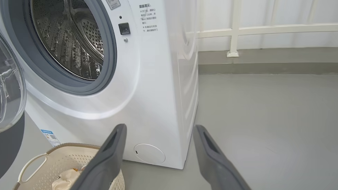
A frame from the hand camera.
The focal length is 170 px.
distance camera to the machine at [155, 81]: 35.6 cm
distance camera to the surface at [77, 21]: 62.7 cm
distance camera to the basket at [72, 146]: 51.2 cm
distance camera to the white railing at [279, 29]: 93.1 cm
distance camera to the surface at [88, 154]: 50.9 cm
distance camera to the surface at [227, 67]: 99.4 cm
